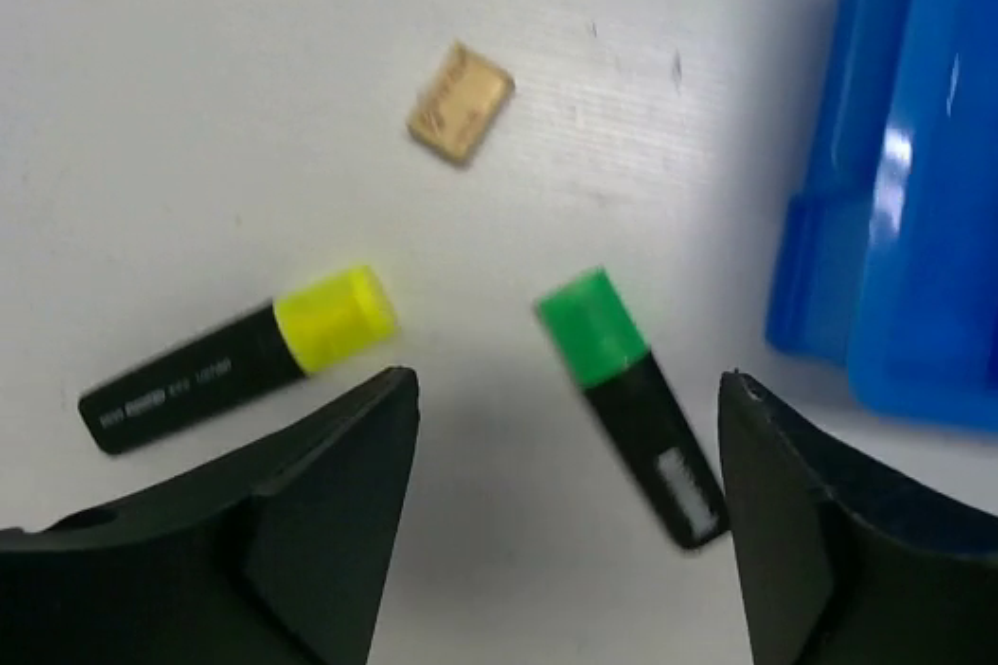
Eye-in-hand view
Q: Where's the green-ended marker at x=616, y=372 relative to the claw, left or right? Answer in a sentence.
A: Relative to the end effector, the green-ended marker at x=616, y=372 falls on the right.
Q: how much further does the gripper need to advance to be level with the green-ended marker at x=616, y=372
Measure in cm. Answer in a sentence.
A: Counting only the direction the gripper points, the green-ended marker at x=616, y=372 is ahead of the jaw tips by 5.7 centimeters.
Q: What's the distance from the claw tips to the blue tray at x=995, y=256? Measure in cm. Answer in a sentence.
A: Measured from the fingertips, the blue tray at x=995, y=256 is 19.5 centimeters away.
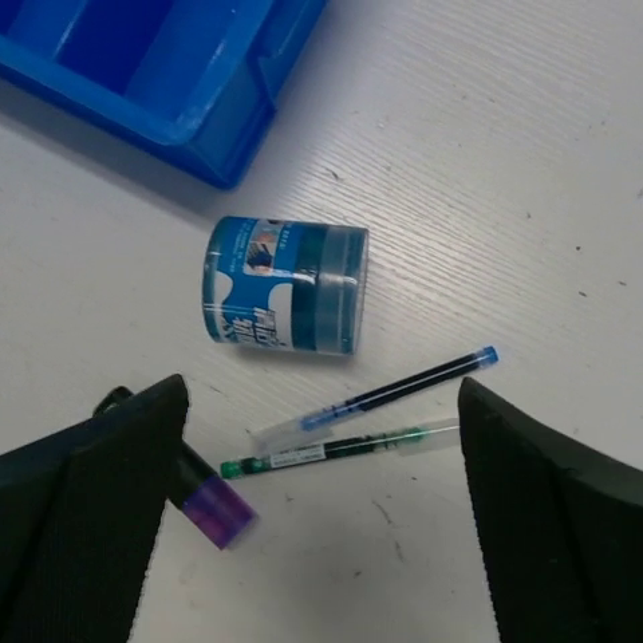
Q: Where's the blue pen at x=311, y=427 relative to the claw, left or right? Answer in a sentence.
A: Relative to the end effector, the blue pen at x=311, y=427 falls on the left.
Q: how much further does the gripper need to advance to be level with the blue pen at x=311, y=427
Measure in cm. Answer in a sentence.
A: Counting only the direction the gripper points, the blue pen at x=311, y=427 is ahead of the jaw tips by 5.9 centimeters.
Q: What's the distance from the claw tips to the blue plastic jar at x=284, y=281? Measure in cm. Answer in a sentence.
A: Measured from the fingertips, the blue plastic jar at x=284, y=281 is 9.2 centimeters away.
